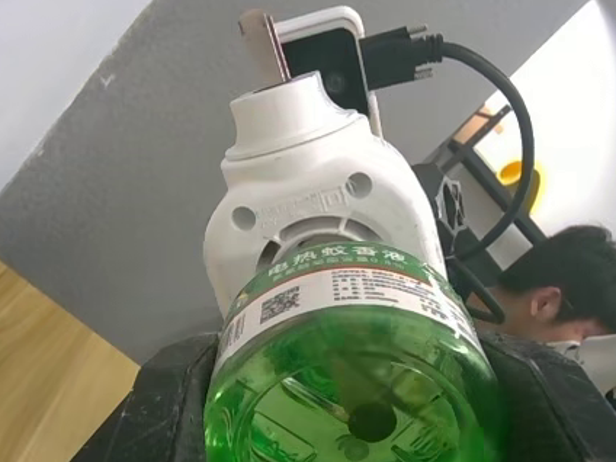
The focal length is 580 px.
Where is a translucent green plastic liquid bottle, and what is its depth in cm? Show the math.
Location: (353, 411)
Opposite edges: (208, 400), (497, 389)
Size in pixels = √((497 − 208)² + (400 − 389)²) = 289 px
Physical size ≈ 3.9 cm
Depth = focal length × physical size ÷ size in pixels = 580 × 3.9 ÷ 289 = 7.8 cm
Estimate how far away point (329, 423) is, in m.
0.08
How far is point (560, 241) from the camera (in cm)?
89.0
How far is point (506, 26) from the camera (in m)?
0.70
